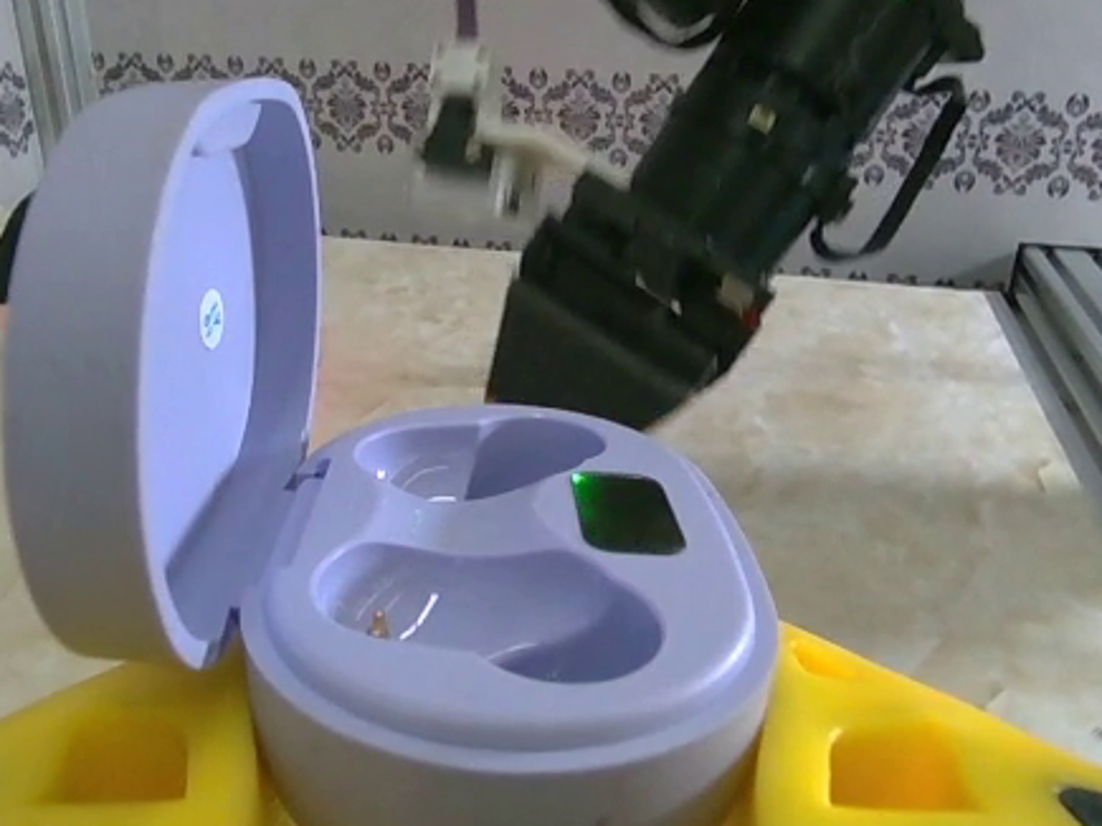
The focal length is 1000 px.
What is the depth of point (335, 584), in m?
0.07
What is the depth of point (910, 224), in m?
0.70
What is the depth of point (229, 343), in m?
0.10
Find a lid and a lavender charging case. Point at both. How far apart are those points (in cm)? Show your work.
Lid: at (191, 325), depth ≈ 8.7 cm
Lavender charging case: at (578, 634), depth ≈ 7.1 cm
Offset across the image ≈ 3.9 cm
Depth offset = 8.7 − 7.1 = 1.6 cm
Straight-line distance = √(offset across the image² + depth offset²) = √(3.9² + 1.6²) = 4.2 cm
